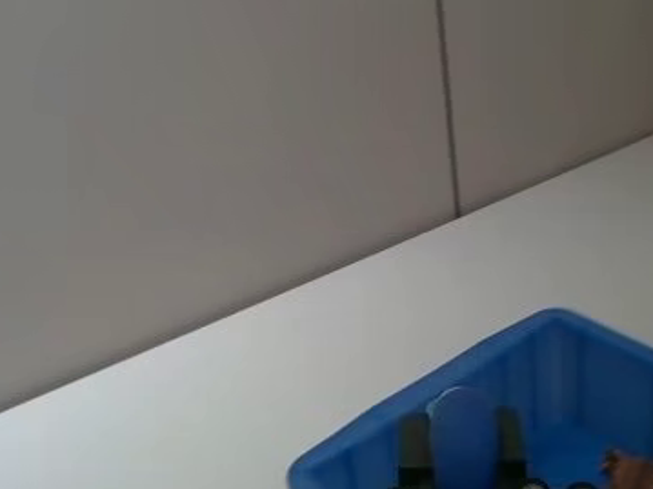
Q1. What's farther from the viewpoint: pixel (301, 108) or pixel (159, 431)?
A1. pixel (301, 108)

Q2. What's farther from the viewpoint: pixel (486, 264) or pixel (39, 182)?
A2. pixel (486, 264)

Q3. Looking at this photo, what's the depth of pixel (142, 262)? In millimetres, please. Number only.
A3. 519

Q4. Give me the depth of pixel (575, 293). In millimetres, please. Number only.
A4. 526

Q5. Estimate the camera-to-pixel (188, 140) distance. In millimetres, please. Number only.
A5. 510

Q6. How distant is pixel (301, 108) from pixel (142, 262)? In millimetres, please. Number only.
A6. 161

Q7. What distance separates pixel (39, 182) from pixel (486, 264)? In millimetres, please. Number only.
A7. 335

